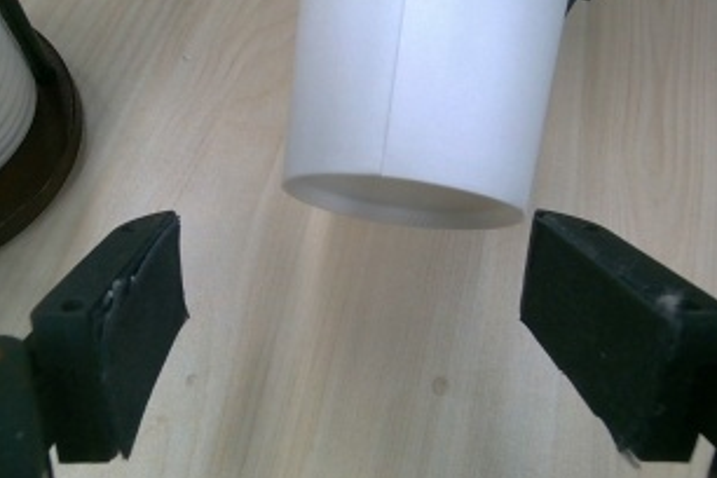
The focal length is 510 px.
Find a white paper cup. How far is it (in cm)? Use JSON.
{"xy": [434, 5], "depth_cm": 8.9}
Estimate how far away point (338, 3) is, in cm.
9.8
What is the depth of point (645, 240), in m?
0.20
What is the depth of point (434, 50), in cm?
9.1
